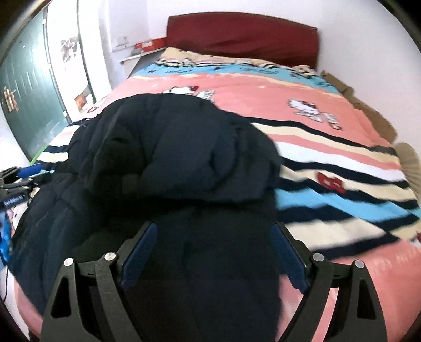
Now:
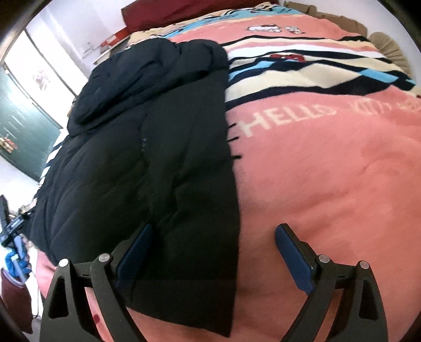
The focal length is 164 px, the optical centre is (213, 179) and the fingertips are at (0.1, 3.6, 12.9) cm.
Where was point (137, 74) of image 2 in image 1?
[189, 177]
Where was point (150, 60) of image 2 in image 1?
[207, 159]
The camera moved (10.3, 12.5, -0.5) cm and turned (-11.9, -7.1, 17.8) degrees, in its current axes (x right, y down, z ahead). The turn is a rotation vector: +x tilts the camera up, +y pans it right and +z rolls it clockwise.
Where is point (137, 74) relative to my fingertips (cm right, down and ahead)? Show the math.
Match in image 1: (189, 177)
Lens distortion: too large to triangulate
Depth by eye: about 18.7 cm
Right of the camera: about -11.4 cm
Down from the camera: about -15.8 cm
Offset = (right, down, depth) - fingertips = (-11.4, -15.8, 18.7) - (0.1, 3.6, 12.9) = (-11.5, -19.4, 5.8) cm
Between the fingers? no
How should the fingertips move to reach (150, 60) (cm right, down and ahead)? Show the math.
Match in image 1: (207, 159)
Lens distortion: too large to triangulate
Depth by eye: about 19.2 cm
Right of the camera: about -9.9 cm
Down from the camera: about -18.8 cm
Offset = (right, down, depth) - fingertips = (-9.9, -18.8, 19.2) - (0.1, 3.6, 12.9) = (-10.0, -22.4, 6.3) cm
Between the fingers? no
